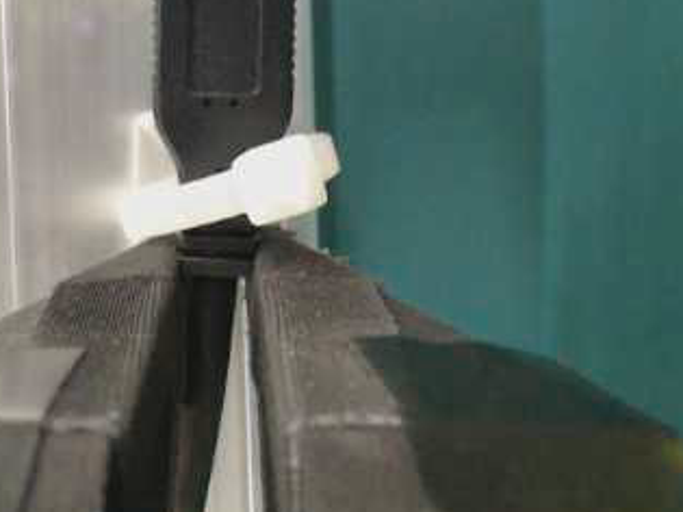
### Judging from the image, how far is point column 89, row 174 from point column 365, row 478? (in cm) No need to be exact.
~12 centimetres

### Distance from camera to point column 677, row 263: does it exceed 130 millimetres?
yes

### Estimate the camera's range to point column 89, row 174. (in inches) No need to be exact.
~8 inches

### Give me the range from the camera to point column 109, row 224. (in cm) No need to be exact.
~20 centimetres

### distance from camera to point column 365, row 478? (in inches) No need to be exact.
~3 inches

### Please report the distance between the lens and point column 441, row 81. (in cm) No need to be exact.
~22 centimetres

